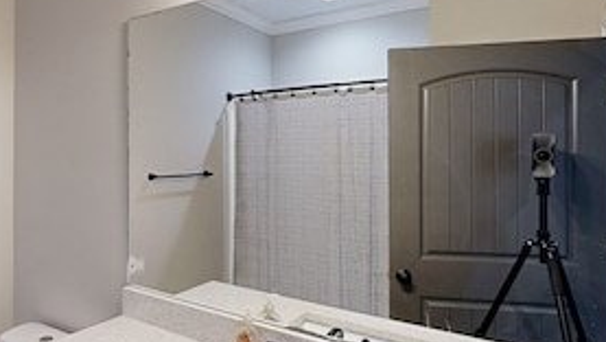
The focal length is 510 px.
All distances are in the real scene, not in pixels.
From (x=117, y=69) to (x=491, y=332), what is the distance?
1.33m

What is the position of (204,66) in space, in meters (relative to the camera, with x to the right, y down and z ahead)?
(-0.32, -0.33, 1.56)

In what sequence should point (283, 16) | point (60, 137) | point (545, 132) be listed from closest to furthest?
point (545, 132)
point (283, 16)
point (60, 137)

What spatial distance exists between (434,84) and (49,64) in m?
1.44

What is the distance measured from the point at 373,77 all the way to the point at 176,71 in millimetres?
644

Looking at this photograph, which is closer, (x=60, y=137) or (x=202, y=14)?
(x=202, y=14)

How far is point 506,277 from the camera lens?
49.0 inches

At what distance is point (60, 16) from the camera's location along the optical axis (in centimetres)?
181

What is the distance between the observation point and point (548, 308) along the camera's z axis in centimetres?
121

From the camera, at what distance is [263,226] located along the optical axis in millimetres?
1499

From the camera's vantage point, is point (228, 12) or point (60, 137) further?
point (60, 137)

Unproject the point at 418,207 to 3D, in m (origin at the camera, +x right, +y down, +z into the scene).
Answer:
(0.25, 0.08, 1.32)

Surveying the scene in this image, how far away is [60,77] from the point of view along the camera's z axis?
71.7 inches

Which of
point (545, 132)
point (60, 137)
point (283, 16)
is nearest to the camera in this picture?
point (545, 132)

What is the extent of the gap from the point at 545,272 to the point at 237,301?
750 mm

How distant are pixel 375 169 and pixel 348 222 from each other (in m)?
0.15

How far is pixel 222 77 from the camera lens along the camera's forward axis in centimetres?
153

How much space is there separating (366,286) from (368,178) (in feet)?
0.88

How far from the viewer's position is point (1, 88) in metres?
1.90

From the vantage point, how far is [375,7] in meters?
1.31

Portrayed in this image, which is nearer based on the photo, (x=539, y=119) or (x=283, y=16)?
(x=539, y=119)

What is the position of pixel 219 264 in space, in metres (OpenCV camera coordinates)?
(-0.27, 0.28, 1.55)

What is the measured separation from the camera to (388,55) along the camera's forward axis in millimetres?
1307
